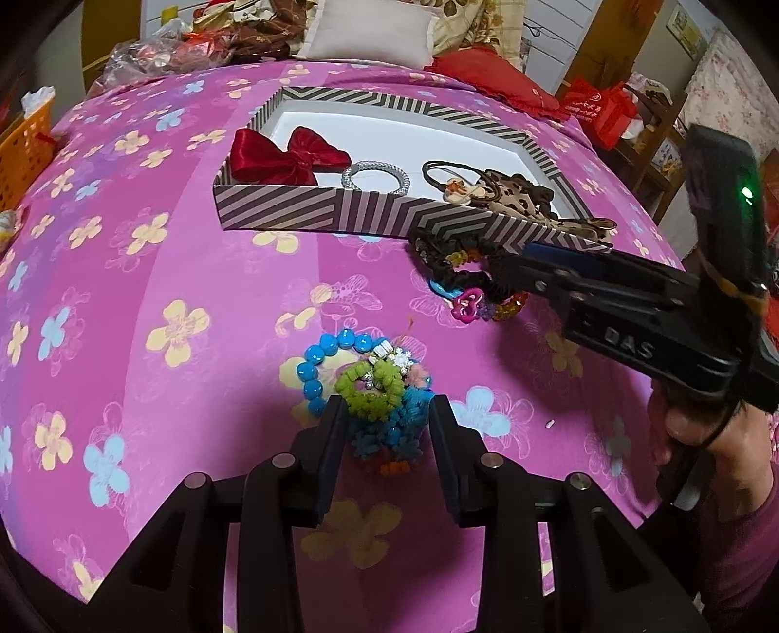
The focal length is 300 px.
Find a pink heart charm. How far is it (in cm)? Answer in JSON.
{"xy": [466, 304], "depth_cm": 17.6}
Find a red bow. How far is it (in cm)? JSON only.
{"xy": [258, 161], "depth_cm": 16.6}
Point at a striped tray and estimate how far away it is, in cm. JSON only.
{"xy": [255, 207], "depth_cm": 15.8}
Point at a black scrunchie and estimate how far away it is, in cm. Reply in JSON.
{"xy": [431, 249], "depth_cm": 17.2}
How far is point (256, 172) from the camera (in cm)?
16.8
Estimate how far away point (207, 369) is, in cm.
12.8
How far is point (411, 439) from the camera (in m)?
0.123
